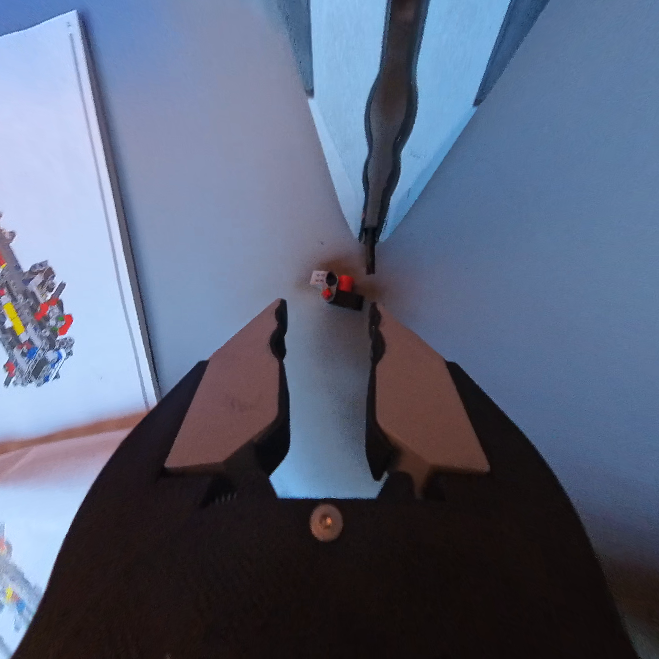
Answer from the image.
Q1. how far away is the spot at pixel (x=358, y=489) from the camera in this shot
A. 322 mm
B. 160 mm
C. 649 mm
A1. B

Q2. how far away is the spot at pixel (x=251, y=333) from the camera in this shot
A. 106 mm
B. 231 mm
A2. A

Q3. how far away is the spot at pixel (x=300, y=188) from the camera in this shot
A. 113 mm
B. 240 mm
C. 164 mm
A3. C

